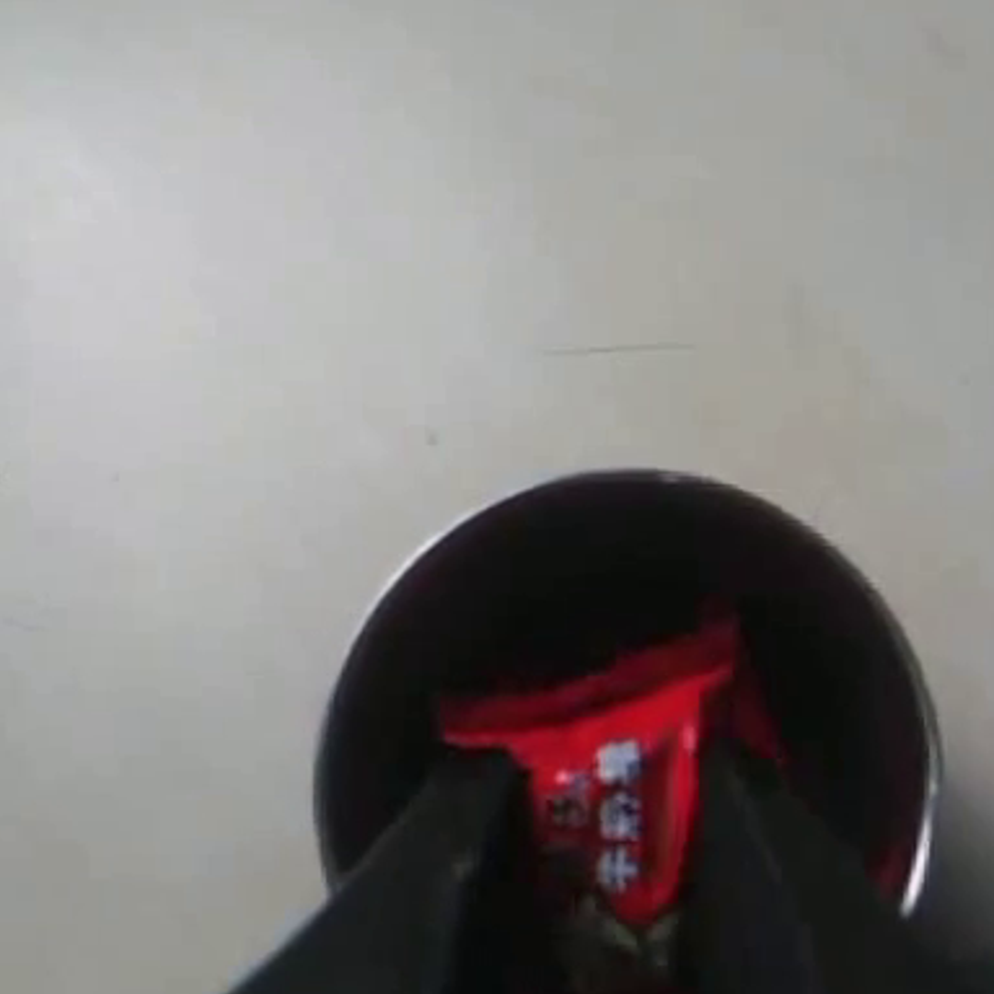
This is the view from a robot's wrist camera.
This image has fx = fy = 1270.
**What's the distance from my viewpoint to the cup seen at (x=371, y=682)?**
5.8 inches.

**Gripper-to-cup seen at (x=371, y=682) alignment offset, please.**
1.1 inches left, then 0.0 inches up.

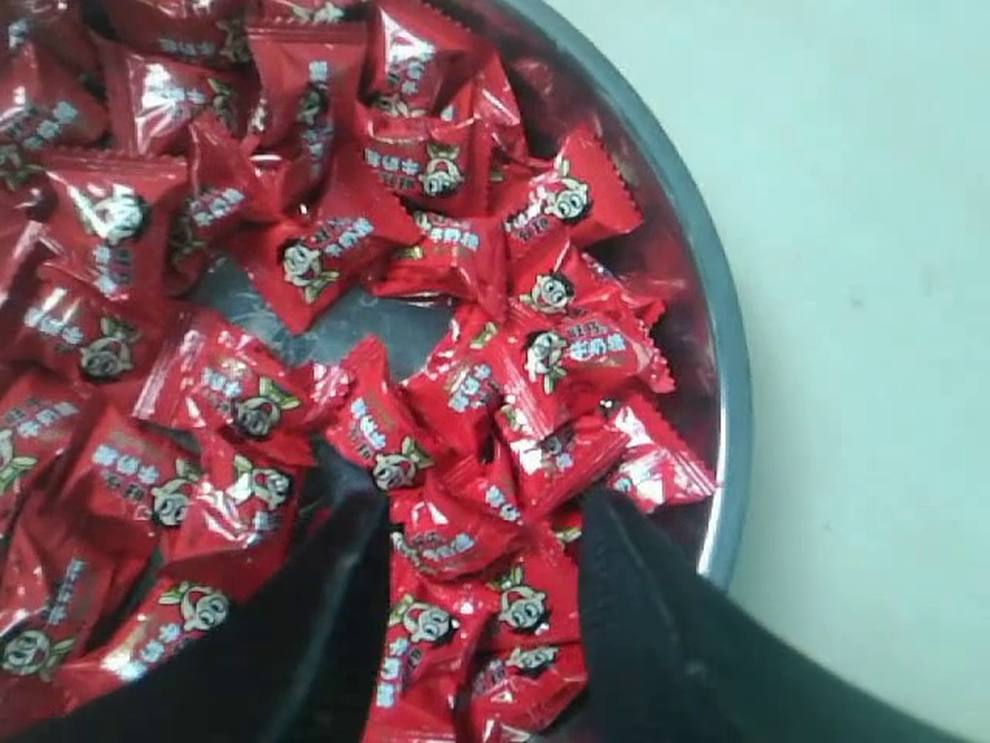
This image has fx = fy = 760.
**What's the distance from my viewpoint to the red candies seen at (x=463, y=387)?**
7.5 inches.

